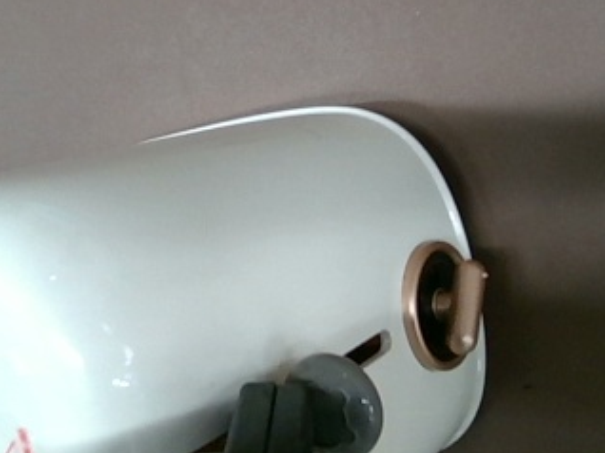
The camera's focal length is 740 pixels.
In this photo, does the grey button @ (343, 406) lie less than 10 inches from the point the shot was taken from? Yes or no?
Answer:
Yes.
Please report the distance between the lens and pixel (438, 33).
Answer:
10.0 inches.
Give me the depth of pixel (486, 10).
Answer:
9.5 inches.
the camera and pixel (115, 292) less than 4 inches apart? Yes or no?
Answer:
No.
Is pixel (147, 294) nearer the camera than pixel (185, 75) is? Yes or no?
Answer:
Yes.
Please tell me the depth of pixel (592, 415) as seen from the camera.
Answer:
9.9 inches.
